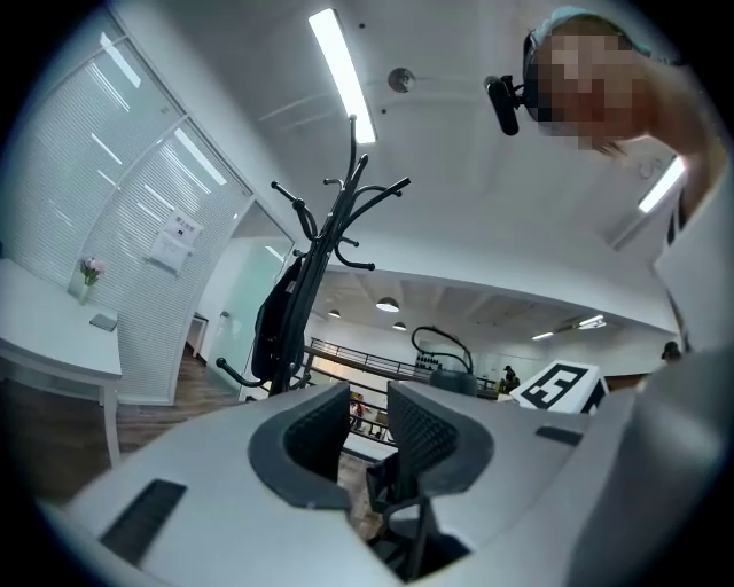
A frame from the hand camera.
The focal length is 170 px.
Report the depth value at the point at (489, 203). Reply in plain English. In this image, the depth of the point at (489, 203) is roughly 197.7 cm.
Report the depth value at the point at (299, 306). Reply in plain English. In this image, the depth of the point at (299, 306) is roughly 33.8 cm.
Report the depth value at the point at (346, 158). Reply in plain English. In this image, the depth of the point at (346, 158) is roughly 197.8 cm.
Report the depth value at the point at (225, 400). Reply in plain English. In this image, the depth of the point at (225, 400) is roughly 155.0 cm.
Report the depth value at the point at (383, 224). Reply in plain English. In this image, the depth of the point at (383, 224) is roughly 234.2 cm.
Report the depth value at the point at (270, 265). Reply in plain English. In this image, the depth of the point at (270, 265) is roughly 230.1 cm.
